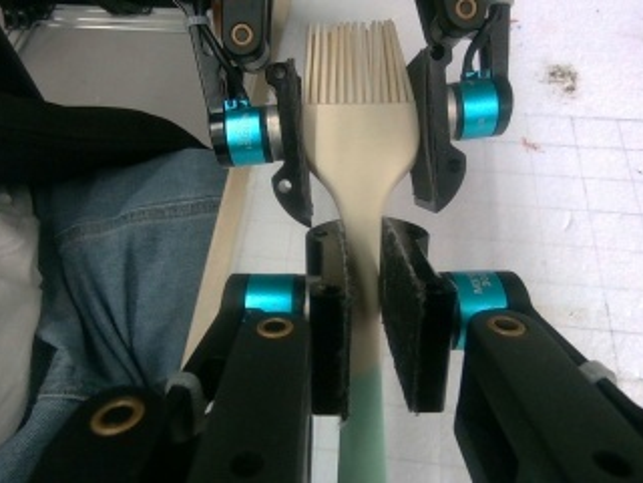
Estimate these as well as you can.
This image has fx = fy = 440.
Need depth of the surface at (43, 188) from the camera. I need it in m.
0.32 m.
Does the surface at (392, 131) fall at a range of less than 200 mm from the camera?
Yes.
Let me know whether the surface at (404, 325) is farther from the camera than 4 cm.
Yes.
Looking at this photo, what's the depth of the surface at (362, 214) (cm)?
10 cm.
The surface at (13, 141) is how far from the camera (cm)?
24 cm.
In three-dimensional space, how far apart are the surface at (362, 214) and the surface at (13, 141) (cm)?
24 cm.
